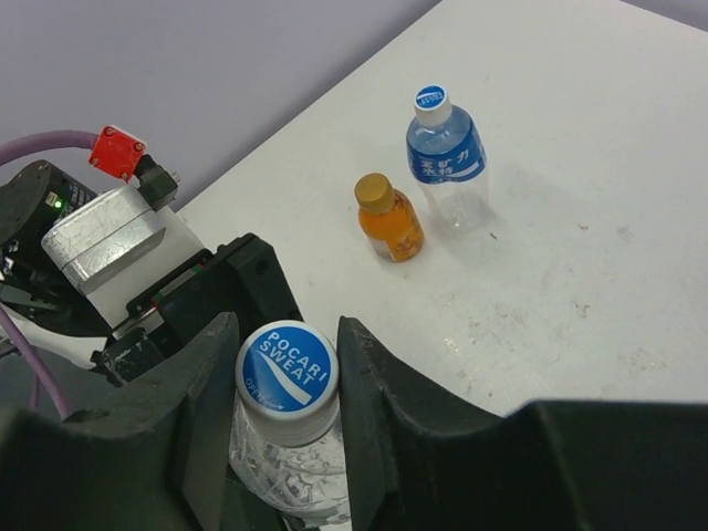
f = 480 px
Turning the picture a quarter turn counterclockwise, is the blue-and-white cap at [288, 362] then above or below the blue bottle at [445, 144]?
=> below
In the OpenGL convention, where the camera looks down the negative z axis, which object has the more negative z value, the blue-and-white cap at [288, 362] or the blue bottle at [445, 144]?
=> the blue bottle
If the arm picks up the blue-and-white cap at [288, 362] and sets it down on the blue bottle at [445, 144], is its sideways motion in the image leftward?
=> no
